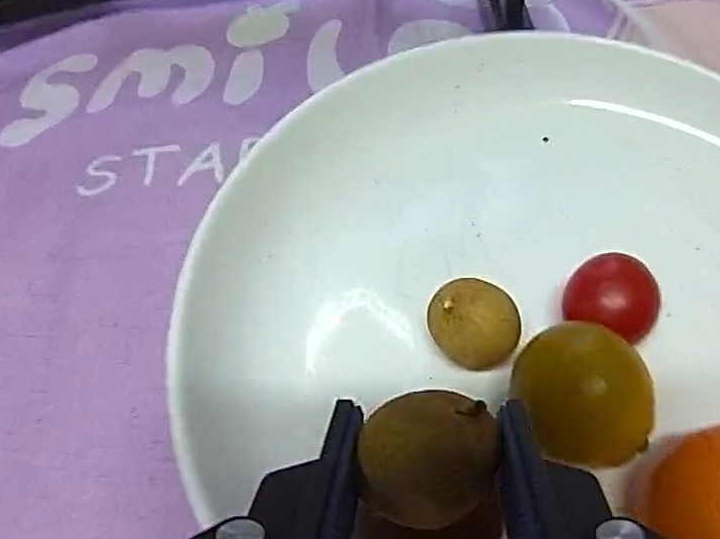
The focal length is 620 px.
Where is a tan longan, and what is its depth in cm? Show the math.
Pixel: (473, 324)
Opposite edges: (442, 355), (505, 292)
Size in pixels = sqrt((505 - 442)**2 + (355 - 292)**2) = 89 px
True size ~ 2.5 cm
Distance from the camera = focal length * true size / size in pixels = 620 * 2.5 / 89 = 17.4 cm
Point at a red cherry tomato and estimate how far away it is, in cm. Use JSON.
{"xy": [611, 297], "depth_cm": 17.2}
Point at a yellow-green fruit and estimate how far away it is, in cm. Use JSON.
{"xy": [582, 393], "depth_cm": 14.7}
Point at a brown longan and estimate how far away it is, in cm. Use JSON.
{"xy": [428, 457], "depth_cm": 10.2}
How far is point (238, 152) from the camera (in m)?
0.23
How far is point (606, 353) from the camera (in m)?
0.15
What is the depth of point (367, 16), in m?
0.28
